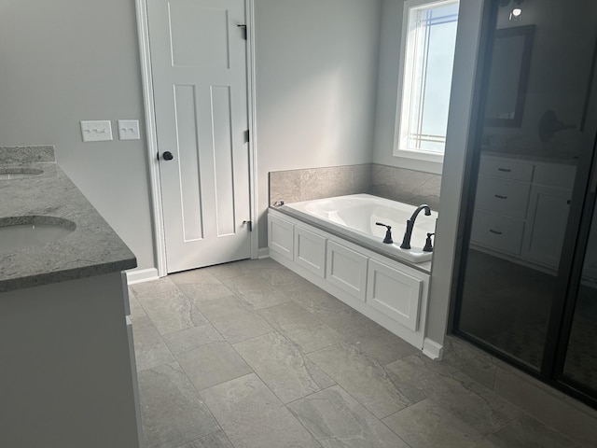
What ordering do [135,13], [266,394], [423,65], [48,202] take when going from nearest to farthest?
[48,202], [266,394], [135,13], [423,65]

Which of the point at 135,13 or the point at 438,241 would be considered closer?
the point at 438,241

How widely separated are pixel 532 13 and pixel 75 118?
2706mm

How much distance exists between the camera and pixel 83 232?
1.41 metres

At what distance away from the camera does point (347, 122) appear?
4.24m

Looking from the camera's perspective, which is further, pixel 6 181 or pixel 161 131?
pixel 161 131

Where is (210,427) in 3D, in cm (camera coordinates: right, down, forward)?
(-38, 88, 201)

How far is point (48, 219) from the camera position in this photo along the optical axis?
64.6 inches

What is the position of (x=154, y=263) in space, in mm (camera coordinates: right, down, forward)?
(-1133, 312, 3627)

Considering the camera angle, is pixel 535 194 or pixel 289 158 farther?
pixel 289 158

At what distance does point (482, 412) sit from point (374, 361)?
0.60 metres

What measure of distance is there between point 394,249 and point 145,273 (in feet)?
6.44

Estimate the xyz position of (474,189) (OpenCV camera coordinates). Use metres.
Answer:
(0.85, -0.16, 2.23)

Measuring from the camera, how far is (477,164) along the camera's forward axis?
2201mm

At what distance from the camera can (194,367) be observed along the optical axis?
246 centimetres

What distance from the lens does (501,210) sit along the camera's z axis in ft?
7.05

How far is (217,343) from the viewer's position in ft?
8.87

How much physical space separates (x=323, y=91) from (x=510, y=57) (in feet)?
7.19

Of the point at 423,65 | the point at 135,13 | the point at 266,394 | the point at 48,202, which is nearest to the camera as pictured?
the point at 48,202

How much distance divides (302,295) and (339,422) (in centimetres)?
138

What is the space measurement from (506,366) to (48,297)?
198 centimetres

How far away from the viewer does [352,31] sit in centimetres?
402

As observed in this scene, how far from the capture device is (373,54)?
4.19m
